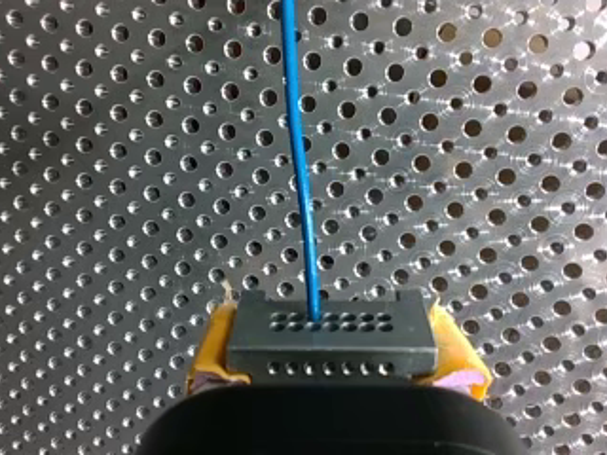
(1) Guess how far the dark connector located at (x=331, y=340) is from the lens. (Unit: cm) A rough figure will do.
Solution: 11 centimeters
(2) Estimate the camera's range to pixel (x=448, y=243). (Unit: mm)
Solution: 288 millimeters
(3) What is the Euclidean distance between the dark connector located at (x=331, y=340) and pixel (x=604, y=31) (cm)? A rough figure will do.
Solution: 21 centimeters
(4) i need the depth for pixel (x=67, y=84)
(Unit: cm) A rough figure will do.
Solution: 31 centimeters
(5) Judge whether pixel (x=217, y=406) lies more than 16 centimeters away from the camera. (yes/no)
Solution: No
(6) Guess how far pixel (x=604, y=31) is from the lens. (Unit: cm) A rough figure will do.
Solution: 25 centimeters
